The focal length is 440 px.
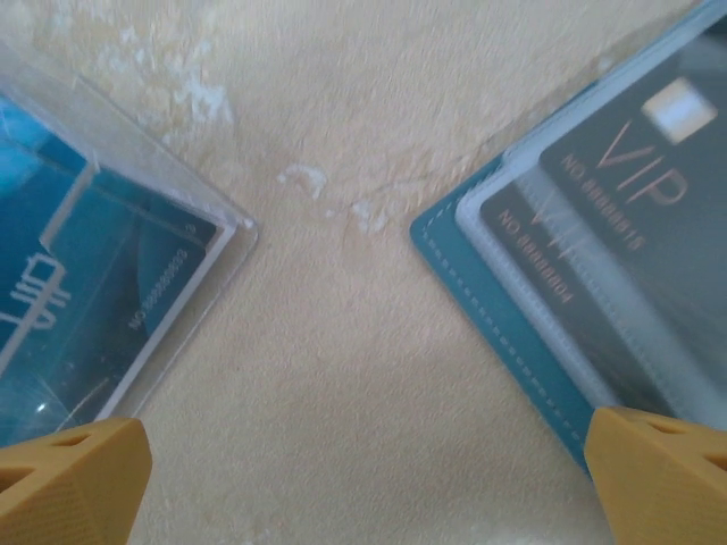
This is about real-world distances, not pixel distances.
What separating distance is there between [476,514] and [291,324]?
0.07m

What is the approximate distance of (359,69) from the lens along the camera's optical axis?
0.416 feet

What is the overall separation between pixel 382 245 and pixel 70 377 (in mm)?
95

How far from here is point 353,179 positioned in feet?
0.41

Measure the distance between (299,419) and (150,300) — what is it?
0.05 m

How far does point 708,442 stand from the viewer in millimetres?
72

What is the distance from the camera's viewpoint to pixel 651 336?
9.5cm

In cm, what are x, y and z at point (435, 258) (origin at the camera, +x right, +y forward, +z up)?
(2.0, 11.5, 0.3)

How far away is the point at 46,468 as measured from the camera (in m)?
0.07

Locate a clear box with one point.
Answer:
(102, 284)

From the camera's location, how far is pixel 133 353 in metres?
0.13

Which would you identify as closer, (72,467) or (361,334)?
(72,467)

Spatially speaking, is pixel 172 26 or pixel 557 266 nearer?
pixel 557 266

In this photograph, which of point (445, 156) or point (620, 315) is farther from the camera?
point (445, 156)

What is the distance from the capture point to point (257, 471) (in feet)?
0.42

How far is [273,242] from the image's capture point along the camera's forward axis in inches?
5.16

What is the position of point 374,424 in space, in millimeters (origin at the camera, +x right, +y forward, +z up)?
(4, 120, -42)

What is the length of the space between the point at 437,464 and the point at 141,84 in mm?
151
